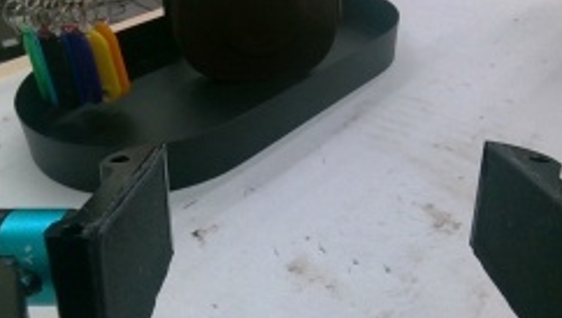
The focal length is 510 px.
Prompt: What's the spatial distance between the spot at pixel (409, 286) and the spot at pixel (458, 12) (cm)? Roughly is fine. Just the number.
Response: 35

Prompt: Need depth of the spot at pixel (409, 286) from the camera. Report lengths in cm. Roughly is fine. Just the number.
Response: 21

Prompt: How much larger is the depth of the spot at pixel (233, 47) than that of the spot at pixel (460, 302) (cm)? Roughly is fine. Just the number.
Response: 14

Prompt: Between the spot at pixel (460, 302) and the spot at pixel (233, 47), how far is it (cm)? Roughly is fine. Just the number.
Response: 22

Prompt: Tell me the distance between the spot at pixel (544, 282) and the spot at pixel (377, 272). Report lengths in cm. Roughly is fine. Just the number.
Response: 13

Prompt: Would you say the spot at pixel (458, 12) is behind the spot at pixel (544, 282), depth-wise, from the camera's view? True or false?
Response: True

